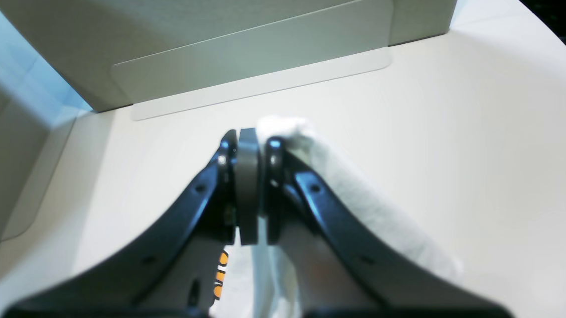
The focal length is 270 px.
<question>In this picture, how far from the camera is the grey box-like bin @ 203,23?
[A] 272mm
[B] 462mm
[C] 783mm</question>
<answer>B</answer>
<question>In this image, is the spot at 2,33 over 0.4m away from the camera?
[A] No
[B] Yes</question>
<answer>B</answer>
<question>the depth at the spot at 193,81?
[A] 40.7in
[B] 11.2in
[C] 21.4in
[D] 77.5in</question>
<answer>C</answer>
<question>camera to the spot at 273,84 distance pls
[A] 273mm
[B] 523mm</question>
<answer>B</answer>
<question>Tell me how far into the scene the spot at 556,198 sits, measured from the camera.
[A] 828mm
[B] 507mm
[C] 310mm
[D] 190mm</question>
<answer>C</answer>
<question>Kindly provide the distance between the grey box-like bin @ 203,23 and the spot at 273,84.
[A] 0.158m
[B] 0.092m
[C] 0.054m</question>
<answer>A</answer>
